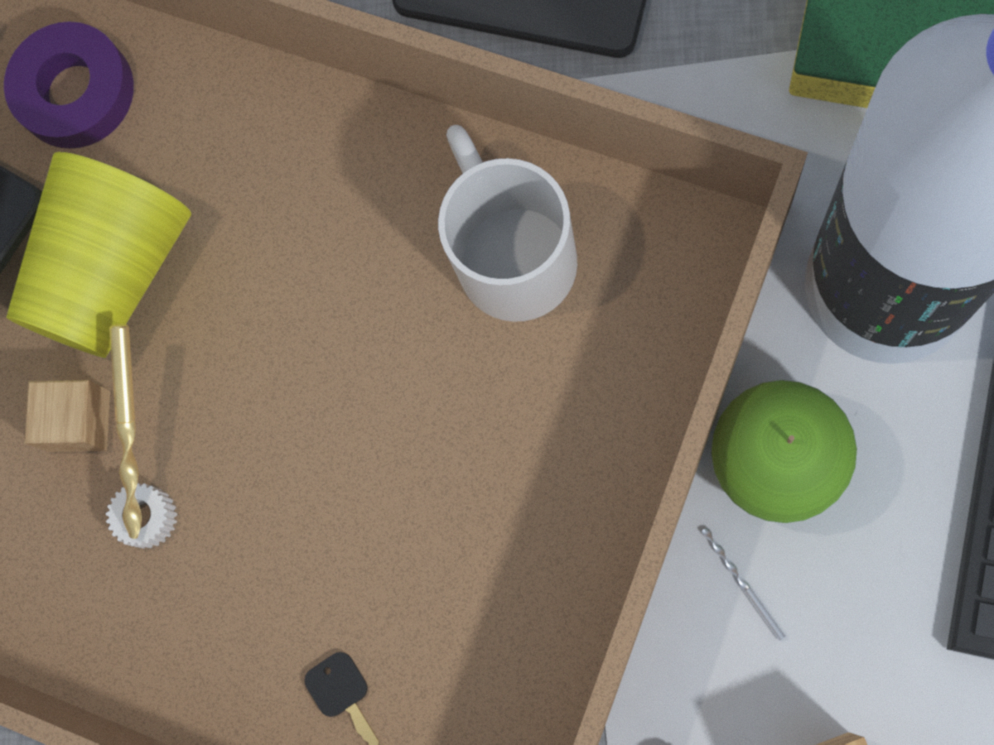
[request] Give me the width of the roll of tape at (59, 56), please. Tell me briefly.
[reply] 7.4 cm or so.
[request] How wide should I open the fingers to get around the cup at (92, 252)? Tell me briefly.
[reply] Around 6.6 cm across.
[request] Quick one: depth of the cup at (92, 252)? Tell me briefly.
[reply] That's 74.0 cm.
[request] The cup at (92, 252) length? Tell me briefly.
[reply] 9.4 cm end to end.
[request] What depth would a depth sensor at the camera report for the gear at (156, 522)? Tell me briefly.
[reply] Depth: 76.1 cm.
